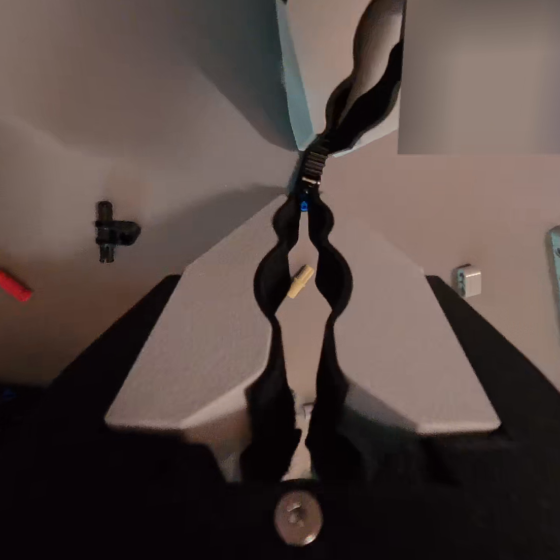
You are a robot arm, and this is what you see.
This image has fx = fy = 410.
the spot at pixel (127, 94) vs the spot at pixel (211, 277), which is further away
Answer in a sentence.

Measured from the camera, the farther of the spot at pixel (127, 94) and the spot at pixel (211, 277) is the spot at pixel (127, 94).

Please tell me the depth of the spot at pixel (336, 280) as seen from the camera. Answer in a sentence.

From the lens, the spot at pixel (336, 280) is about 10.0 centimetres away.

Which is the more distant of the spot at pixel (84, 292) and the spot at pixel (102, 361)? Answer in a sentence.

In terms of distance to the camera, between the spot at pixel (84, 292) and the spot at pixel (102, 361) the larger belongs to the spot at pixel (84, 292).

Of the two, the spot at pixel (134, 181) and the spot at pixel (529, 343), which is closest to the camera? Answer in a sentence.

Measured from the camera, the closer of the spot at pixel (134, 181) and the spot at pixel (529, 343) is the spot at pixel (134, 181).

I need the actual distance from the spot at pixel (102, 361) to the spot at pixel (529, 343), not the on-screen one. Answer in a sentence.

The spot at pixel (102, 361) and the spot at pixel (529, 343) sit about 22.1 centimetres from each other.

